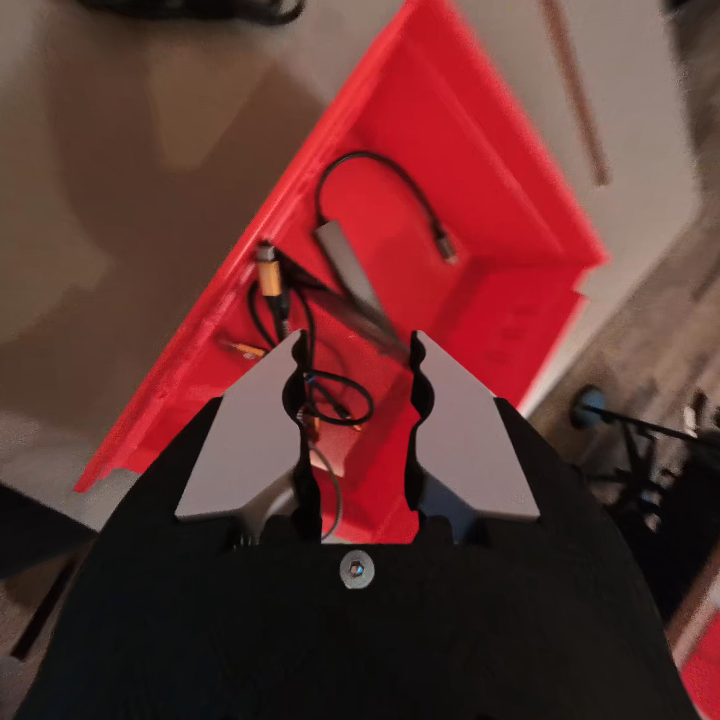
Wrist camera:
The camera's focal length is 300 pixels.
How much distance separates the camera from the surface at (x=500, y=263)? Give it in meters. 0.289 m
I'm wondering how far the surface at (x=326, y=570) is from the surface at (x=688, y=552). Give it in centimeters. 173.3 cm
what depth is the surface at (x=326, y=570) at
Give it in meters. 0.050 m
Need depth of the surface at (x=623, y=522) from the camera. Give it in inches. 58.5 in
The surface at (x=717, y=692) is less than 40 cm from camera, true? nope
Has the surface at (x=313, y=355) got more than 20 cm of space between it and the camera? yep
